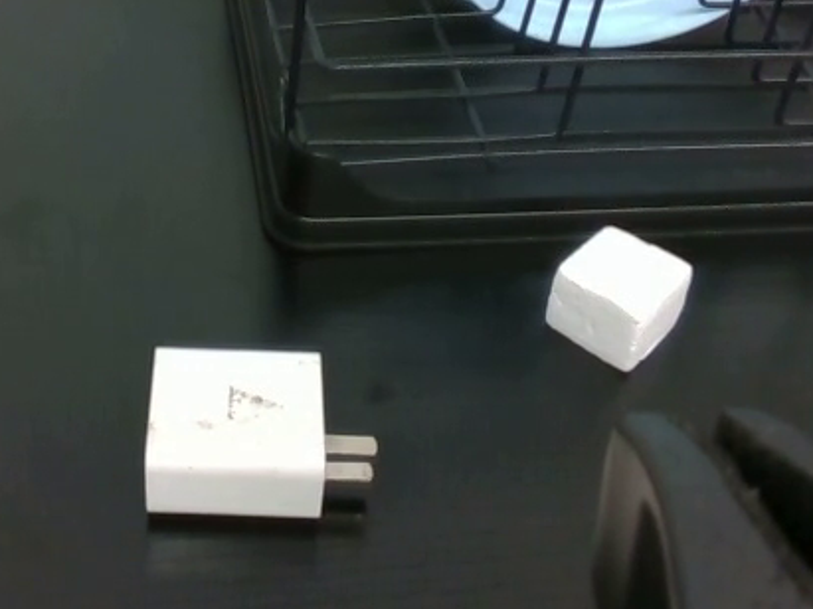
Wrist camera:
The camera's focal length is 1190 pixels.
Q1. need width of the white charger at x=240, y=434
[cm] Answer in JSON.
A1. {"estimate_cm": 6.8}

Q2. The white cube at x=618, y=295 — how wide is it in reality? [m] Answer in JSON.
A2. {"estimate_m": 0.045}

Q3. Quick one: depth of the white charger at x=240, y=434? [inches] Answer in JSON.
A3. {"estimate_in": 14.3}

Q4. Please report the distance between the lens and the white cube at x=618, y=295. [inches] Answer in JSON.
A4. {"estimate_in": 16.4}

